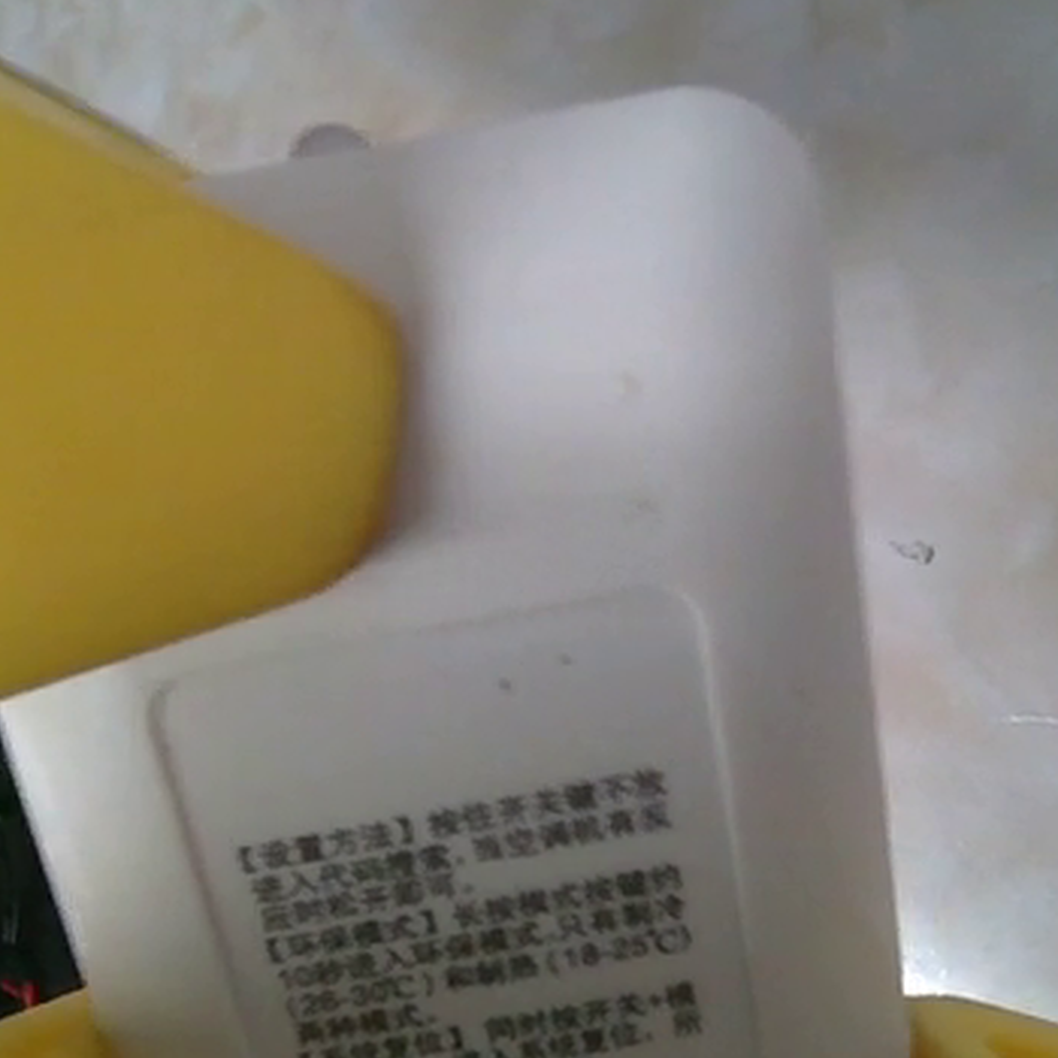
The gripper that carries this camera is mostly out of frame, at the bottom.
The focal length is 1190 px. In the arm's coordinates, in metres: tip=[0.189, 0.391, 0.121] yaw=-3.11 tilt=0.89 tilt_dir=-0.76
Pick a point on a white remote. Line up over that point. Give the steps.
White remote: at (554, 473)
Where the gripper would land: (531, 1054)
Gap right in the image ≈ 0.021 m
Gap up in the image ≈ 0.039 m
Image right, in the arm's axes = (cos(yaw), sin(yaw)) = (cos(-3.11), sin(-3.11)) = (-1.000, -0.032)
Image up, in the arm's axes = (-sin(yaw), cos(yaw)) = (0.032, -1.000)
Move = gap right × image right + gap up × image up = 0.021 × (-1.000, -0.032) + 0.039 × (0.032, -1.000) = (-0.020, -0.040) m
New position = tip + move = (0.189, 0.391) + (-0.020, -0.040) = (0.169, 0.351) m
Distance to move = √((-0.020)² + (-0.040)²) = 0.045 m
Lined up before the move (within 0.02 m)? 0.045 ≥ 0.02, so no
